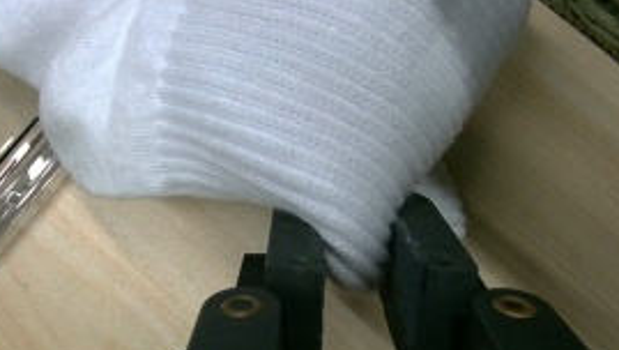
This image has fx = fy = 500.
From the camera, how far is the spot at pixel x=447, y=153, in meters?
0.127 m from the camera.
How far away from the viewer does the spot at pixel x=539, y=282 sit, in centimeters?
Maybe 12.0 cm.
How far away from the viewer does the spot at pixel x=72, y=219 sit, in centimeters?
Maybe 13.3 cm.
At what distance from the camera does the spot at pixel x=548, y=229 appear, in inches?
It's about 4.8 in away.
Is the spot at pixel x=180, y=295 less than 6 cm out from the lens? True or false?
False.
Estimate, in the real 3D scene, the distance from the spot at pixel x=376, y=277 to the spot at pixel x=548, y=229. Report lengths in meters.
Roughly 0.056 m.
